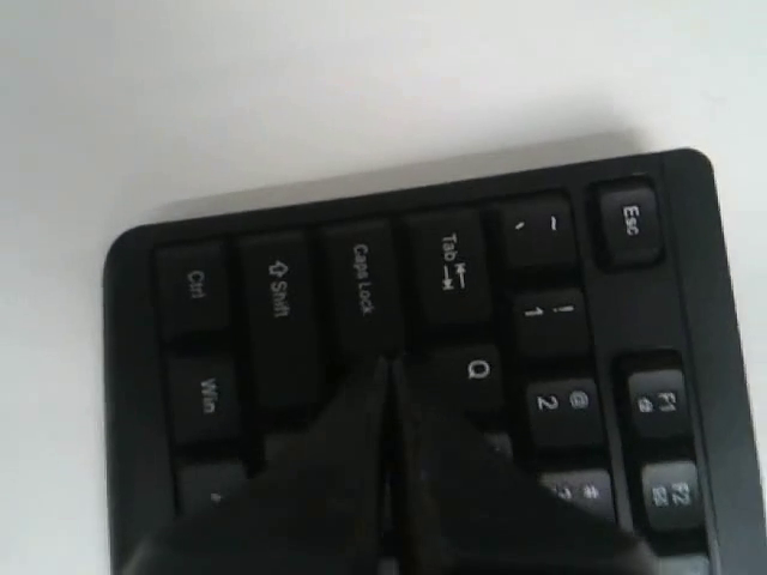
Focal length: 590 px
the keyboard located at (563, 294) gripper-relative location	Right 37 millimeters, up 24 millimeters and forward 13 millimeters.
